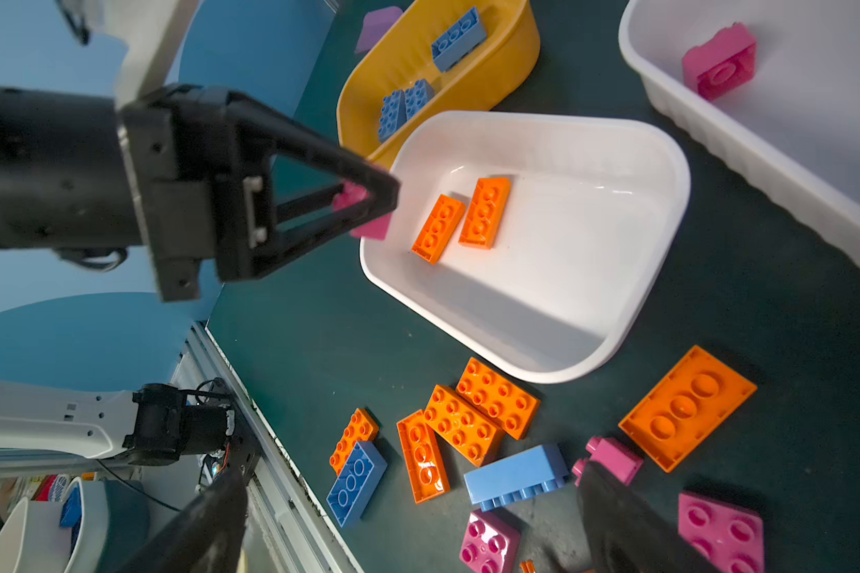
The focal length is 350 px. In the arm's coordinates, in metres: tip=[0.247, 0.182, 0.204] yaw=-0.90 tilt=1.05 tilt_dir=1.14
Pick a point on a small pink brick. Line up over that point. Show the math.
Small pink brick: pixel (720, 527)
Spot straight below the gripper: (582, 461)
Error right in the picture ~ 0.064 m
Error up in the picture ~ -0.028 m
Picture right, in the arm's axes = (cos(yaw), sin(yaw)) = (cos(-0.90), sin(-0.90)) = (0.622, -0.783)
Picture up, in the arm's axes = (-sin(yaw), cos(yaw)) = (0.783, 0.622)
Move = error right * picture right + error up * picture up = 0.064 * (0.622, -0.783) + (-0.028) * (0.783, 0.622) = (0.018, -0.068) m
New position = tip + move = (0.247, 0.182) + (0.018, -0.068) = (0.265, 0.114) m
Length of the move = sqrt(0.018**2 + (-0.068)**2) = 0.070 m
Lined up already (within 0.02 m)? 0.070 >= 0.02, so no
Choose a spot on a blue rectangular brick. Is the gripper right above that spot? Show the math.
Blue rectangular brick: pixel (528, 474)
Spot straight below the gripper: (582, 461)
Error right in the picture ~ -0.028 m
Error up in the picture ~ -0.006 m
Picture right, in the arm's axes = (cos(yaw), sin(yaw)) = (cos(-0.90), sin(-0.90)) = (0.622, -0.783)
Picture up, in the arm's axes = (-sin(yaw), cos(yaw)) = (0.783, 0.622)
Move = error right * picture right + error up * picture up = -0.028 * (0.622, -0.783) + (-0.006) * (0.783, 0.622) = (-0.022, 0.018) m
New position = tip + move = (0.247, 0.182) + (-0.022, 0.018) = (0.225, 0.200) m
Length of the move = sqrt((-0.022)**2 + 0.018**2) = 0.028 m
Lined up (within 0.02 m)? 0.028 >= 0.02, so no
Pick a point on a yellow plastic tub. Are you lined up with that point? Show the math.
Yellow plastic tub: pixel (493, 69)
Spot straight below the gripper: (582, 461)
Error right in the picture ~ -0.003 m
Error up in the picture ~ 0.314 m
Picture right, in the arm's axes = (cos(yaw), sin(yaw)) = (cos(-0.90), sin(-0.90)) = (0.622, -0.783)
Picture up, in the arm's axes = (-sin(yaw), cos(yaw)) = (0.783, 0.622)
Move = error right * picture right + error up * picture up = -0.003 * (0.622, -0.783) + 0.314 * (0.783, 0.622) = (0.244, 0.198) m
New position = tip + move = (0.247, 0.182) + (0.244, 0.198) = (0.491, 0.380) m
Length of the move = sqrt(0.244**2 + 0.198**2) = 0.314 m
Lined up (within 0.02 m)? 0.314 >= 0.02, so no
